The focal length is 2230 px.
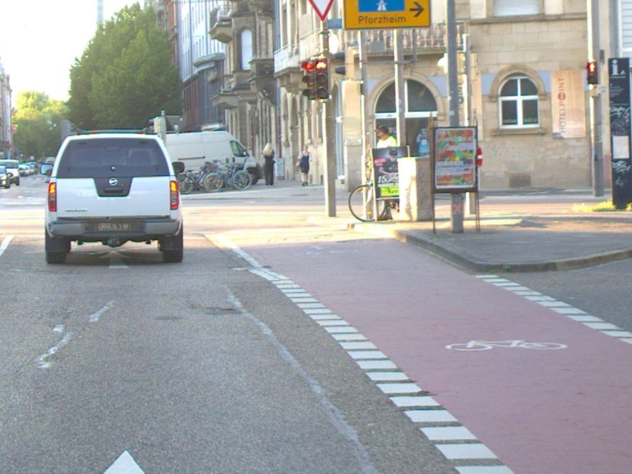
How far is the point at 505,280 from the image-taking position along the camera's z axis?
23004 millimetres

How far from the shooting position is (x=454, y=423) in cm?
1194

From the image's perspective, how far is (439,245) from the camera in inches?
1165

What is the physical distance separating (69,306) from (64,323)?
1783 mm

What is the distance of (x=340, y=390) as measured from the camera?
532 inches

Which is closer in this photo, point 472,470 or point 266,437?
point 472,470

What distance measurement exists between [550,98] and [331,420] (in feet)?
225

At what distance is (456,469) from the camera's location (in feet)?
34.0

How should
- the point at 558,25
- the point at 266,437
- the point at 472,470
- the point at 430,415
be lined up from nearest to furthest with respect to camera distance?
the point at 472,470 → the point at 266,437 → the point at 430,415 → the point at 558,25

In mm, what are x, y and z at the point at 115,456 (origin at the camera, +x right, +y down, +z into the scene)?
(-969, 1053, 10833)

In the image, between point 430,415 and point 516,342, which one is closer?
point 430,415

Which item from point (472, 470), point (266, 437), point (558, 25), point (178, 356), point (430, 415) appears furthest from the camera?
point (558, 25)

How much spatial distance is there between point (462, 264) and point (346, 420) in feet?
45.8

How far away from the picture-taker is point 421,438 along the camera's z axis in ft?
37.3

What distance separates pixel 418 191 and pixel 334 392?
2730 centimetres

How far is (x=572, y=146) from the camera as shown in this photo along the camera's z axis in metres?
74.1

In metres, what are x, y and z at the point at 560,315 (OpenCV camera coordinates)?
(2.04, 0.65, 18.74)

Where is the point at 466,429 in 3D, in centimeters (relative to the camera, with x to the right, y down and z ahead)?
(77, 99, 1154)

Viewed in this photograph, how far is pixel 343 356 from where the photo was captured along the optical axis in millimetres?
15494

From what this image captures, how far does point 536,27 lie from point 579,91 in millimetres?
2604

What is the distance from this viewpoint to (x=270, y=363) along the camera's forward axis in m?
15.0

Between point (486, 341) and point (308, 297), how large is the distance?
4904mm

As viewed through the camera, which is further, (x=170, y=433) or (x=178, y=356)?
(x=178, y=356)
